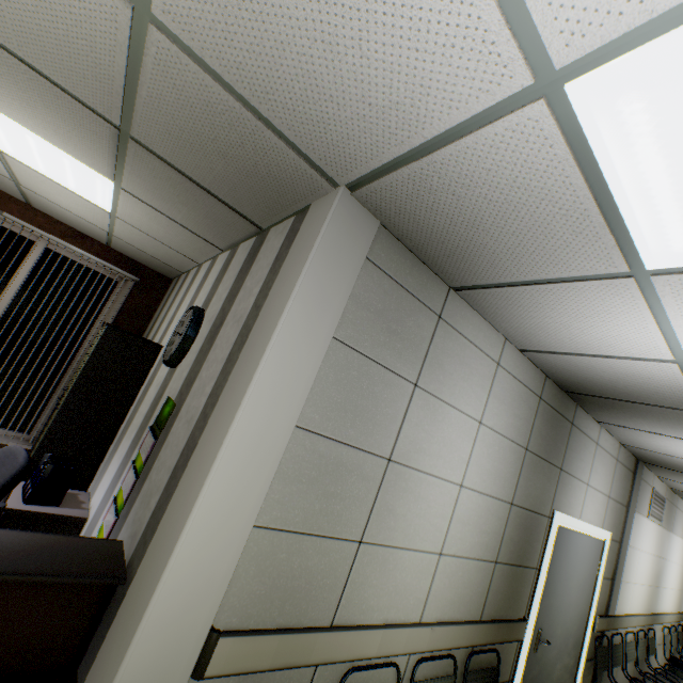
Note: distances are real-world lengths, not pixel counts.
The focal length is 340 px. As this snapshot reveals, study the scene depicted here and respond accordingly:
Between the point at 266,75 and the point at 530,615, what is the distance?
458 cm

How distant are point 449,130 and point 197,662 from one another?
234cm

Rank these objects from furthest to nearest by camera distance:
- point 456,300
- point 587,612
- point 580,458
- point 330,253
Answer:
point 587,612, point 580,458, point 456,300, point 330,253

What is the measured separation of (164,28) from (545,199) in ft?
5.19

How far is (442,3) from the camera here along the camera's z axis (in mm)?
880

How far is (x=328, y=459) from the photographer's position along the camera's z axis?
1.81 meters

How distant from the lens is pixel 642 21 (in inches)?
30.4

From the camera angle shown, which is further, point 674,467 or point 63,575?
point 674,467

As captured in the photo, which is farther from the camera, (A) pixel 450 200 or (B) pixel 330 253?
(B) pixel 330 253

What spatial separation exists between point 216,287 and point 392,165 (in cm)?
208

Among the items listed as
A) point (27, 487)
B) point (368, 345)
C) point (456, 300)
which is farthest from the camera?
point (27, 487)

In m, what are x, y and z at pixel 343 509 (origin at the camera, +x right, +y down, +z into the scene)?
(0.01, 0.93, 1.89)

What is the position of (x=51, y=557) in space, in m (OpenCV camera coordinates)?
(-1.27, 0.94, 1.49)

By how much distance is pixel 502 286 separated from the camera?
2.04m

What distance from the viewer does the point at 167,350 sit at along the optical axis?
123 inches

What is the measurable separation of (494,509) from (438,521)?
0.73 meters

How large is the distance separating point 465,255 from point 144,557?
218 centimetres

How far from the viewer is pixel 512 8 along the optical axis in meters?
0.85

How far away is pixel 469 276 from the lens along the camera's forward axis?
2068 millimetres

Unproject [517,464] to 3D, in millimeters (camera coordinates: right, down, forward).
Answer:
(1529, 1074, 2975)

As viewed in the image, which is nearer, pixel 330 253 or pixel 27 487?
pixel 330 253

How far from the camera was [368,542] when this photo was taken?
2.01 m

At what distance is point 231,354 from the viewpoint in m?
1.97
